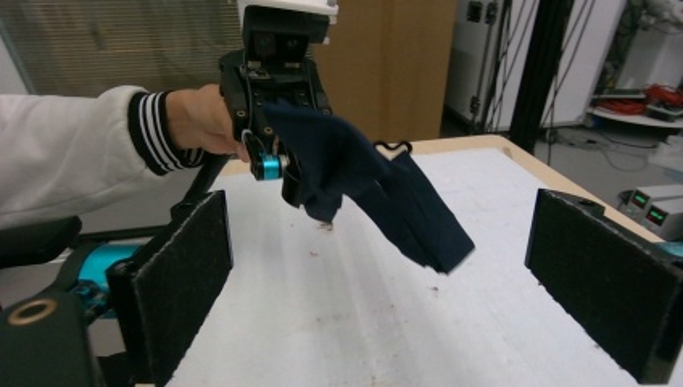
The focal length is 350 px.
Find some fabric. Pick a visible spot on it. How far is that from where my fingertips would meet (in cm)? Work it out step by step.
Where the fingertips would meet: at (369, 213), depth ≈ 11.2 cm
Fabric: at (79, 158), depth ≈ 31.7 cm
Forward = object depth - fingertip depth = 31.7 - 11.2 = 20.5 cm
Right of the fingertips ≈ -24.8 cm
Down from the fingertips ≈ -3.7 cm
Total distance = √(forward² + right² + down²) = √(20.5² + (-24.8)² + (-3.7)²) = 32.4 cm
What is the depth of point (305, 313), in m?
0.328
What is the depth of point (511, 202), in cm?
48.6
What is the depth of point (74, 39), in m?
2.099
